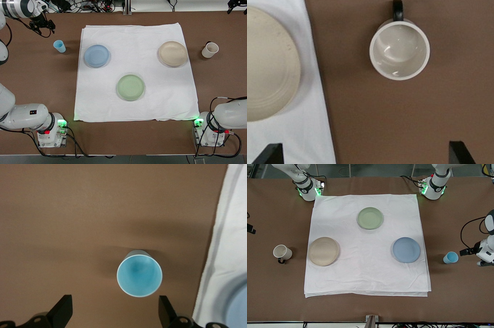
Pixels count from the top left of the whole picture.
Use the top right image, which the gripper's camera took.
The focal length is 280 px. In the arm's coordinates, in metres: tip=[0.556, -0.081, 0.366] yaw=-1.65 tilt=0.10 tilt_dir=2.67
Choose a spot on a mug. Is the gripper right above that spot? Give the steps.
Mug: at (400, 50)
Spot straight below the gripper: (384, 36)
Error right in the image: about 0.030 m
Error up in the image: about -0.029 m
Image right, in the arm's axes = (cos(yaw), sin(yaw)) = (cos(-1.65), sin(-1.65)) = (-0.079, -0.997)
Image up, in the arm's axes = (-sin(yaw), cos(yaw)) = (0.997, -0.079)
Move = error right * image right + error up * image up = 0.030 * (-0.079, -0.997) + (-0.029) * (0.997, -0.079) = (-0.031, -0.028) m
New position = tip + move = (0.556, -0.081) + (-0.031, -0.028) = (0.525, -0.109) m
Distance to move = sqrt((-0.031)^2 + (-0.028)^2) = 0.042 m
Lined up (within 0.02 m)? 0.042 >= 0.02, so no
